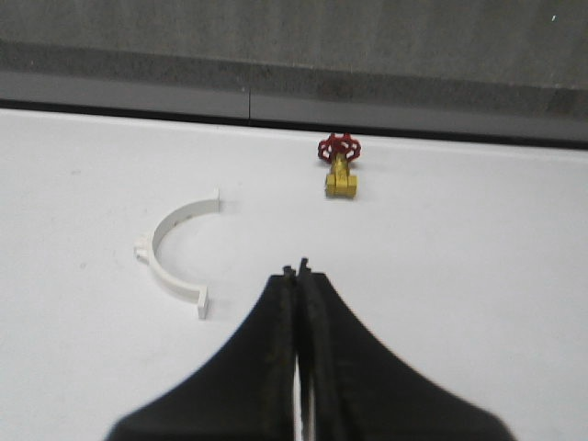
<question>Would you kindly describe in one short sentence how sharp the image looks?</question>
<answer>The image looks somewhat soft and low in resolution.</answer>
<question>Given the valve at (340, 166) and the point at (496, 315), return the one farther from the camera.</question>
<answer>the valve at (340, 166)</answer>
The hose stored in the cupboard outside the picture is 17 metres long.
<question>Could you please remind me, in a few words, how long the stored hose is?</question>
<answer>17 metres long</answer>
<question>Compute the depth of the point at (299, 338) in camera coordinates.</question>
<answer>4.5 inches</answer>
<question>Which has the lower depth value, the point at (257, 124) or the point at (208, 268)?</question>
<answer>the point at (208, 268)</answer>
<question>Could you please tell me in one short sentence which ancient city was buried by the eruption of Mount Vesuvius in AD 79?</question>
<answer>The Roman city of Pompeii was buried by that eruption.</answer>
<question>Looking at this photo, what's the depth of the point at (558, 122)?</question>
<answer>23.2 inches</answer>
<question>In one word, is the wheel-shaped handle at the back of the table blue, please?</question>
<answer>Red</answer>
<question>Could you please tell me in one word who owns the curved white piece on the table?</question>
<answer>Unknown</answer>
